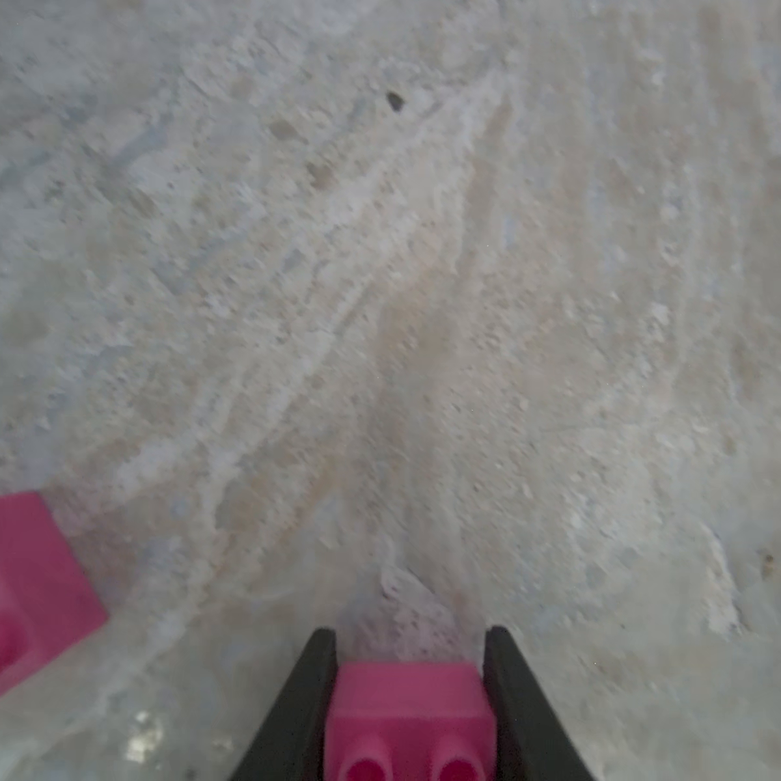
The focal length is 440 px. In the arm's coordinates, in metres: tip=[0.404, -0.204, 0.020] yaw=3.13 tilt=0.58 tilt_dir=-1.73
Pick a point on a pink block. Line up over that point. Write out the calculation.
Pink block: pixel (377, 727)
Going straight down, the gripper lands at: (410, 645)
Offset right in the picture ~ -0.007 m
Offset up in the picture ~ -0.002 m
Picture right, in the arm's axes = (cos(yaw), sin(yaw)) = (cos(3.13), sin(3.13)) = (-1.000, 0.012)
Picture up, in the arm's axes = (-sin(yaw), cos(yaw)) = (-0.012, -1.000)
Move = offset right * picture right + offset up * picture up = -0.007 * (-1.000, 0.012) + (-0.002) * (-0.012, -1.000) = (0.007, 0.002) m
Goal = tip + move = (0.404, -0.204) + (0.007, 0.002) = (0.411, -0.202) m
Length of the move = sqrt(0.007**2 + 0.002**2) = 0.007 m
Lined up to begin with (within 0.02 m)? 0.007 < 0.02, so yes
